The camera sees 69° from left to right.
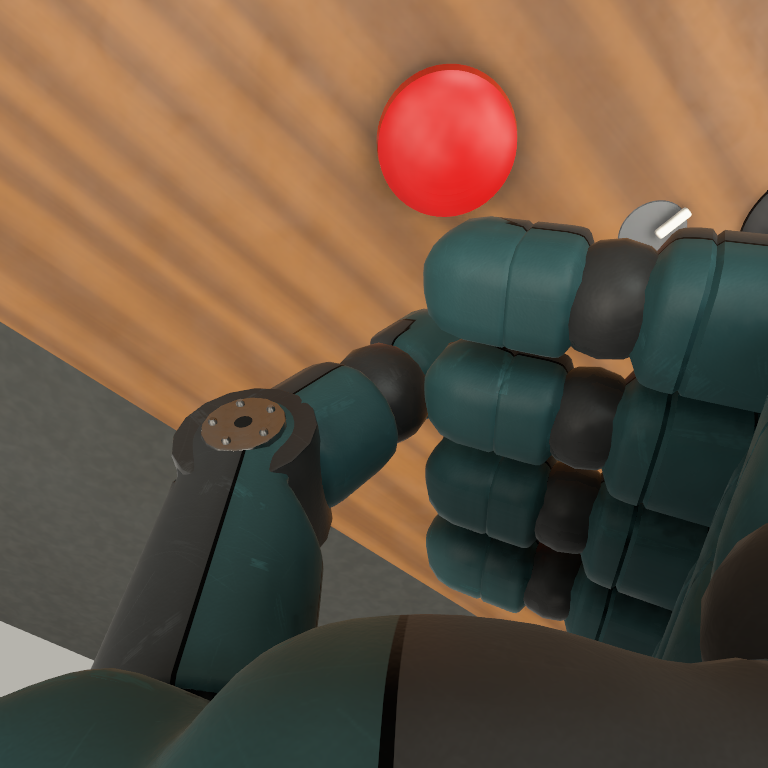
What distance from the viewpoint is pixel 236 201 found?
0.421 m

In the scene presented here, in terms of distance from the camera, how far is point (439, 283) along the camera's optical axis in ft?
0.352

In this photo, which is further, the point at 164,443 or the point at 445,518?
the point at 164,443

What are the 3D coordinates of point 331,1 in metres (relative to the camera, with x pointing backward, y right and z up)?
(-0.344, -0.033, 0.238)

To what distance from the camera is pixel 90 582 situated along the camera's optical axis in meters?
2.188

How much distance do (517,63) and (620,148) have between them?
0.093 m

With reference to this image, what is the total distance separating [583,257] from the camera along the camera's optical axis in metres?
0.098

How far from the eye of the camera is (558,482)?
130mm

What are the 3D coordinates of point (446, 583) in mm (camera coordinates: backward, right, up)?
(-161, 18, -58)

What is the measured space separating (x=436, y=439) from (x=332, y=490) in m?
0.426

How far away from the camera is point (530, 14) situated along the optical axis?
34.1 centimetres

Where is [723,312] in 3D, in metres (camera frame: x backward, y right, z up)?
(-0.085, 0.052, 0.011)

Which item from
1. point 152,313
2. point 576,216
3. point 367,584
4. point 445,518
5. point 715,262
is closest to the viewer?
point 715,262

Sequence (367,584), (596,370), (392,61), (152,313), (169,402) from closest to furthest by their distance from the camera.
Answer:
1. (596,370)
2. (392,61)
3. (152,313)
4. (169,402)
5. (367,584)

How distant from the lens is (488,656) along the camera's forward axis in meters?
0.034

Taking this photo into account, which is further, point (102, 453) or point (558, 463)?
point (102, 453)

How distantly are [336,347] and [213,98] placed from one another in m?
0.212

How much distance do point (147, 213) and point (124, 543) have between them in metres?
1.911

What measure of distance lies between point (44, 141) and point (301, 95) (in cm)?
19.5

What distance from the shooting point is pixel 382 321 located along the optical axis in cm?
47.4

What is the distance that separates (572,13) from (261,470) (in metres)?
0.364

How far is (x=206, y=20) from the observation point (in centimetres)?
35.4

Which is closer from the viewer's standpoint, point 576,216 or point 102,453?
point 576,216
